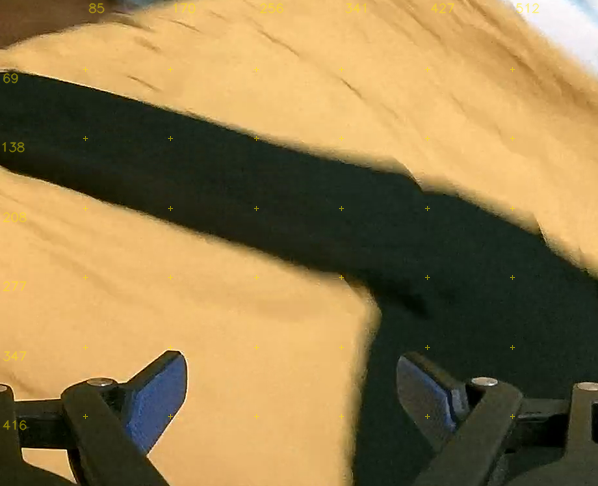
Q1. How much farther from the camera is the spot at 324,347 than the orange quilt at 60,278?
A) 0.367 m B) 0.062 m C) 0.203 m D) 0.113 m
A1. B

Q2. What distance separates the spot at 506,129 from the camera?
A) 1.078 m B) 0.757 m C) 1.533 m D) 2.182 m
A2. A

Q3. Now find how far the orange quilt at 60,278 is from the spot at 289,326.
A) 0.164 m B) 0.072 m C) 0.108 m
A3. A

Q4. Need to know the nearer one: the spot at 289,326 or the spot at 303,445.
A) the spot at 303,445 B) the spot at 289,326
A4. A

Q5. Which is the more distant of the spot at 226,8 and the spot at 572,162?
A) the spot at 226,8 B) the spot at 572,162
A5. B

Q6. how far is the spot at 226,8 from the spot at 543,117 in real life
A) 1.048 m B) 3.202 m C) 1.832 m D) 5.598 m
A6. A

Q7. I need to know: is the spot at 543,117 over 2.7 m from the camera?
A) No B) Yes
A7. A

